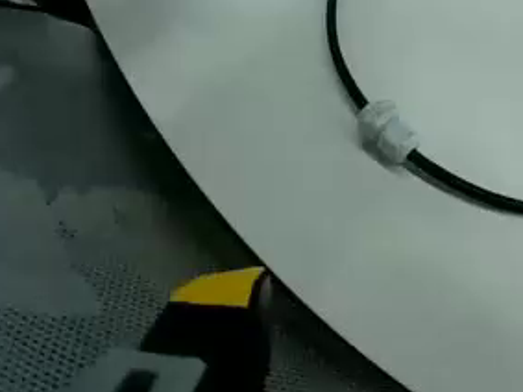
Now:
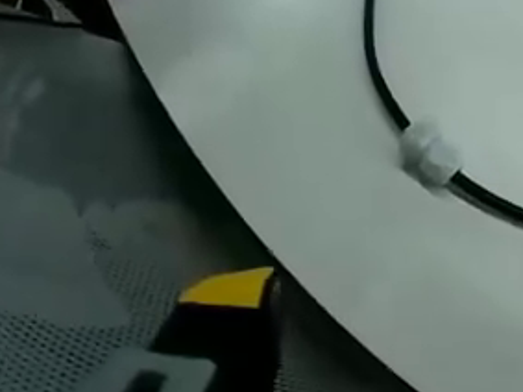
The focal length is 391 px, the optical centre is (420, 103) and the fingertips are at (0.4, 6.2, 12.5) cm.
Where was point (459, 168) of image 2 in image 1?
[415, 146]
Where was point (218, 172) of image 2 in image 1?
[187, 158]
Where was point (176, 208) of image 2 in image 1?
[145, 194]
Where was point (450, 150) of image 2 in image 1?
[405, 129]
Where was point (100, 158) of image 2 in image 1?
[70, 143]
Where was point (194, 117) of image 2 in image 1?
[163, 103]
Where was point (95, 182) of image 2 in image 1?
[63, 169]
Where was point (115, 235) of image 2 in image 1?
[84, 224]
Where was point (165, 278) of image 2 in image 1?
[135, 266]
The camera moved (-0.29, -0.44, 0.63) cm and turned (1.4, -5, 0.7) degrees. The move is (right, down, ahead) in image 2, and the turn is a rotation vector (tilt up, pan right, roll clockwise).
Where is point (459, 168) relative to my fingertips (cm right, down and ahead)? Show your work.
Same point in image 1: (415, 146)
Lens distortion: too large to triangulate
Estimated depth ≈ 18.7 cm
Right of the camera = (x − centre x) × depth ÷ focal length = (459 − 420) × 18.7 ÷ 391 = 1.9 cm
Down from the camera = (y − centre y) × depth ÷ focal length = (168 − 103) × 18.7 ÷ 391 = 3.1 cm
From the fingertips = (right, down, depth) − fingertips = (1.9, 3.1, 18.7) − (0.4, 6.2, 12.5) = (1.5, -3.1, 6.2) cm
Between the fingers? no
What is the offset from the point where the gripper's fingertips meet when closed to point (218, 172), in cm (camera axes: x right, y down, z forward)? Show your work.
Same point in image 1: (187, 158)
Lens distortion: too large to triangulate
Estimated depth ≈ 21.9 cm
Right of the camera ≈ -12.6 cm
Down from the camera ≈ 4.3 cm
From the fingertips = (right, down, depth) − fingertips = (-12.6, 4.3, 21.9) − (0.4, 6.2, 12.5) = (-13.0, -1.9, 9.4) cm
Between the fingers? no
